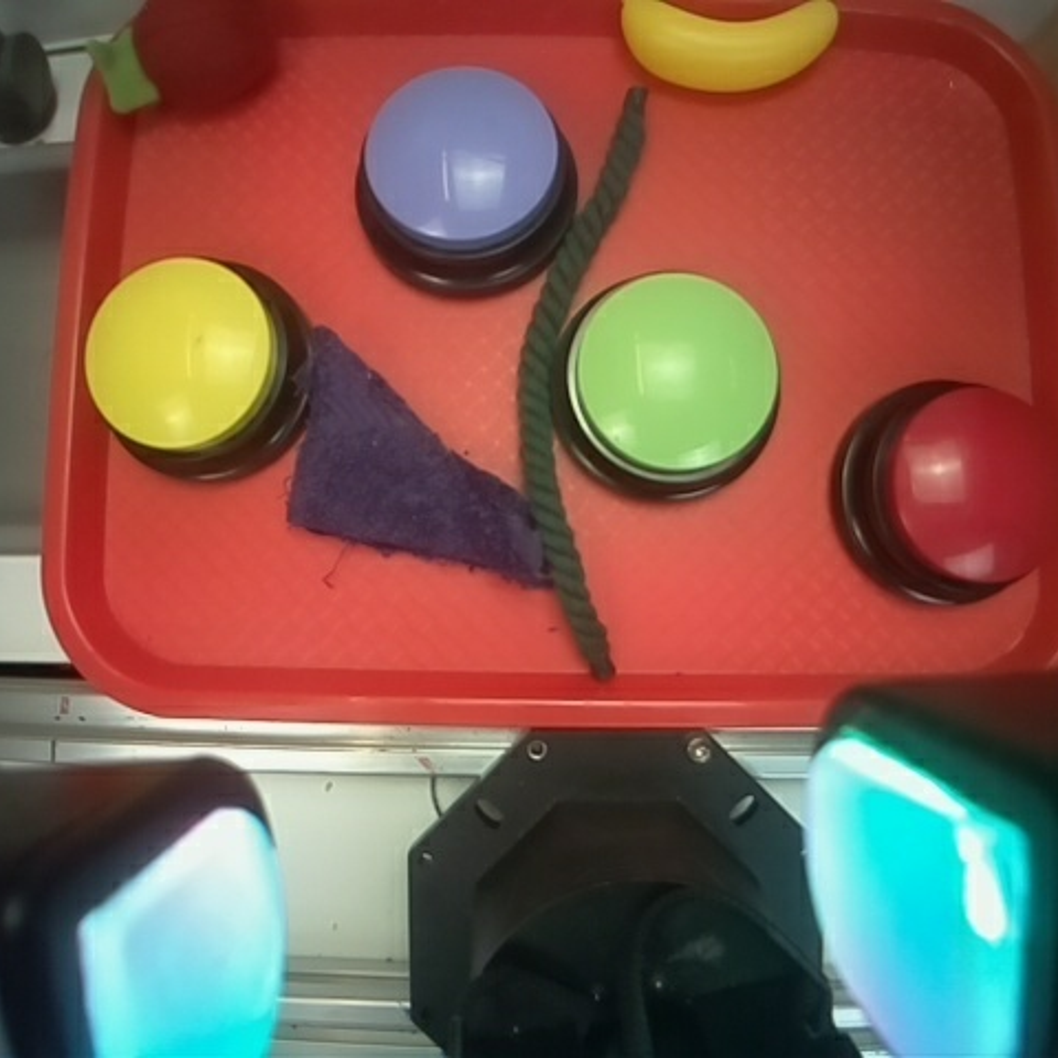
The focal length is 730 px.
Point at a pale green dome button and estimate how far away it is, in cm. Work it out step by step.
Location: (668, 375)
Endpoints: (670, 272), (670, 497)
Apparent size = 497 - 272 = 225 px
Real size ≈ 8.2 cm
Depth = focal length × real size / apparent size = 730 × 8.2 / 225 = 26.6 cm
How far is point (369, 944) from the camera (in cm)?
27.6
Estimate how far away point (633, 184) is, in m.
0.29
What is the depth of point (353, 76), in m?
0.29
